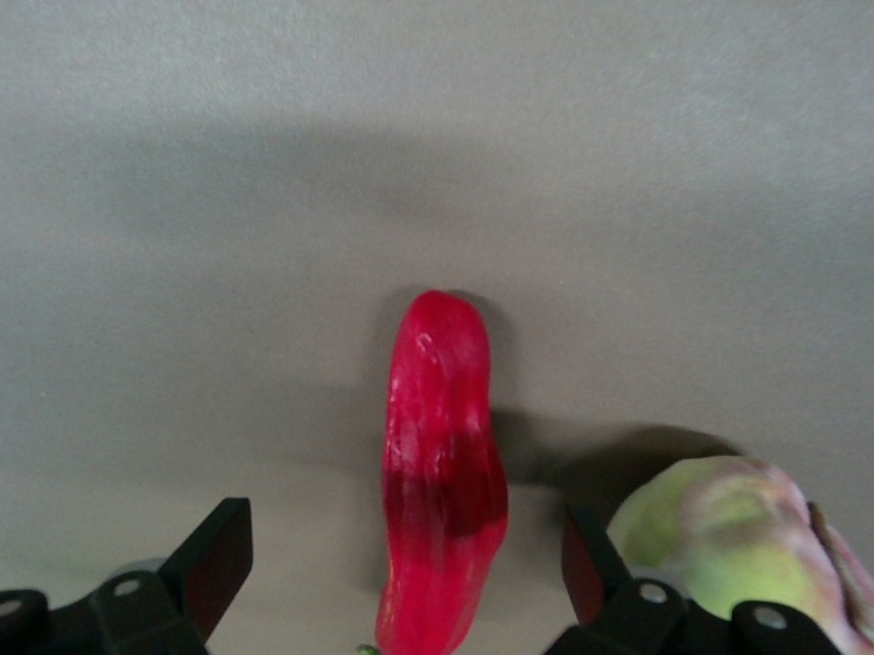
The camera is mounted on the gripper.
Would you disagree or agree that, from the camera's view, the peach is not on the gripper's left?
agree
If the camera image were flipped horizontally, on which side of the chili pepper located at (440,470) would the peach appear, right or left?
left
